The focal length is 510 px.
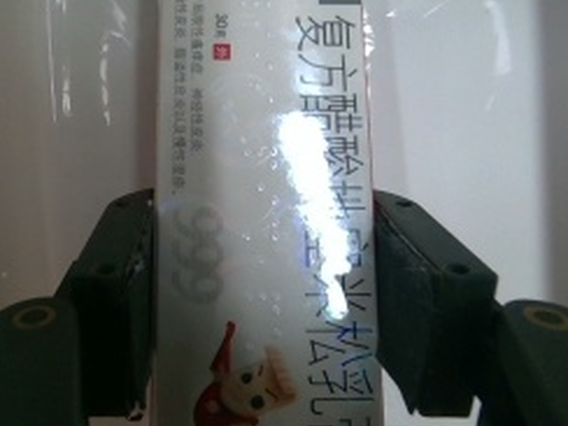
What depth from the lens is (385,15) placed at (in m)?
0.135

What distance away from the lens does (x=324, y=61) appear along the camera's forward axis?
9.4 cm

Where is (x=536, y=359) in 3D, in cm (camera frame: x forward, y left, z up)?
(6.5, -3.0, -1.8)

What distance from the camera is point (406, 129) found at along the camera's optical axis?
139mm

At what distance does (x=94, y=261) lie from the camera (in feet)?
0.239

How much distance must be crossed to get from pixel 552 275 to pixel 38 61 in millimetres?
151

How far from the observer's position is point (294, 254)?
8.9 cm

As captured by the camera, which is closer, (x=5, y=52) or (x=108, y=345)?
(x=108, y=345)

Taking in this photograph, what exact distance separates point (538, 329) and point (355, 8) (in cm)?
6.2

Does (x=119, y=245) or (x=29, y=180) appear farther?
(x=29, y=180)

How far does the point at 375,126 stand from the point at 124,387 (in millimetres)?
94

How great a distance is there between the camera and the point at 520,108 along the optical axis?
0.142 meters

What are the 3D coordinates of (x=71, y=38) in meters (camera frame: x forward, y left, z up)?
(0.126, 0.056, 0.046)

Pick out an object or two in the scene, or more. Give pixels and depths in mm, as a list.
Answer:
- long white-and-red ointment box (264, 189): 90 mm

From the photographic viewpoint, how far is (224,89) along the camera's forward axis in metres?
0.091

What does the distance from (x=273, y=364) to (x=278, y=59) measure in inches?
2.13

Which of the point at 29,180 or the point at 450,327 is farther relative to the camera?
the point at 29,180

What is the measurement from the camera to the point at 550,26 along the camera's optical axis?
0.462 feet
